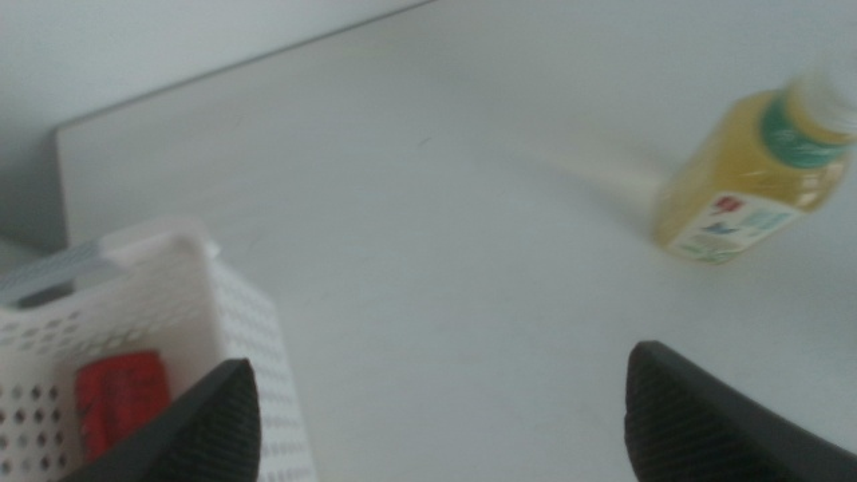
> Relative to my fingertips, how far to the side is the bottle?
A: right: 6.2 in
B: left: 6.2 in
A
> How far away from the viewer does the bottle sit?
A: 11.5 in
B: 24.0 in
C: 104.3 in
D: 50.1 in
A
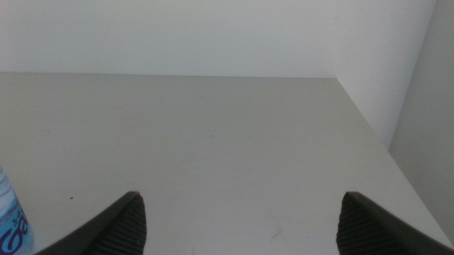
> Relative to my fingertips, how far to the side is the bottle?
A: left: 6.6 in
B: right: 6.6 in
A
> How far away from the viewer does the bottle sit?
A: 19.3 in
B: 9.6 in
B
